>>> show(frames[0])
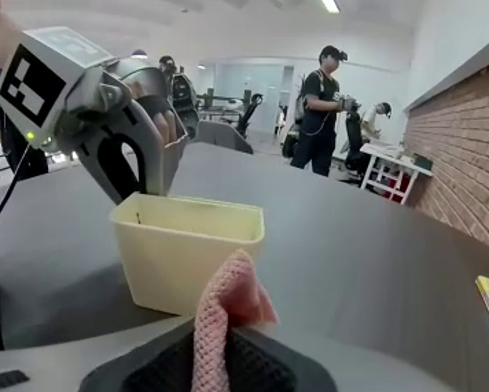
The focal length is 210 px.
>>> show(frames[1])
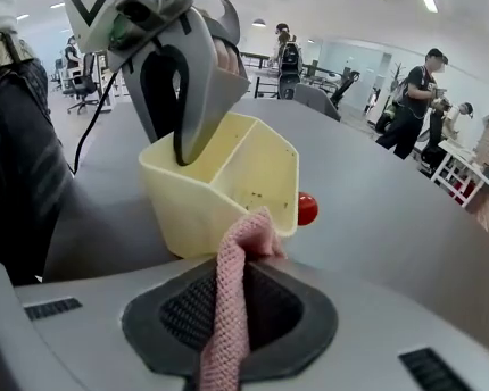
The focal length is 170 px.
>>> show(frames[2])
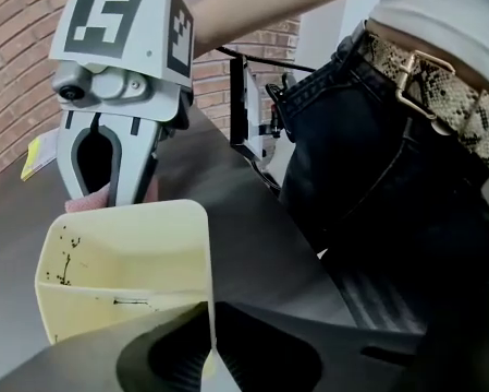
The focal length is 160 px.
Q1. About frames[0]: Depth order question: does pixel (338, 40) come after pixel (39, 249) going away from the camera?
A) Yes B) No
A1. A

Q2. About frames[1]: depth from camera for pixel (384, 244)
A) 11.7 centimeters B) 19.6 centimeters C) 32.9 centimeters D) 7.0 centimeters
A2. B

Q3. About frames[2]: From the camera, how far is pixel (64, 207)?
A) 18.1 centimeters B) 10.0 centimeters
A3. A

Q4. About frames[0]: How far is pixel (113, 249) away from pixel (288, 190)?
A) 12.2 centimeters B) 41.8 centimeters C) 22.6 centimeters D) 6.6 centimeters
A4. B

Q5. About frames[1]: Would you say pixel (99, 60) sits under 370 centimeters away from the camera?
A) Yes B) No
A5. A

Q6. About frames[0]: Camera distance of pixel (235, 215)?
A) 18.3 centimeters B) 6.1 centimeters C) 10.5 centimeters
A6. A

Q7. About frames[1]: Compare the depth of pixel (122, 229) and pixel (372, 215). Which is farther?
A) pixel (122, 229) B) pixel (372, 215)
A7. B

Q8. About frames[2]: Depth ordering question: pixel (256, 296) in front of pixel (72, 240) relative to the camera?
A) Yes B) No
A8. B

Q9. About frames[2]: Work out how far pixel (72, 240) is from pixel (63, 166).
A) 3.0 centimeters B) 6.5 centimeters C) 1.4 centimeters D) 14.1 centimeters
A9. B

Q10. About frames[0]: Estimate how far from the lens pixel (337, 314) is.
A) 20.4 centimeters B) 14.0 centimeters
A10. A

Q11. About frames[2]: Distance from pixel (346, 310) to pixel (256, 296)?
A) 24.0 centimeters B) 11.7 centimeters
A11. B

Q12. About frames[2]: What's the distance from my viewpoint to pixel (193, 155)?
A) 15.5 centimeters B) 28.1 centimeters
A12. B

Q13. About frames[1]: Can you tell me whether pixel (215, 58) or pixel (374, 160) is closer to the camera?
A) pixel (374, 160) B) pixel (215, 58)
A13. B

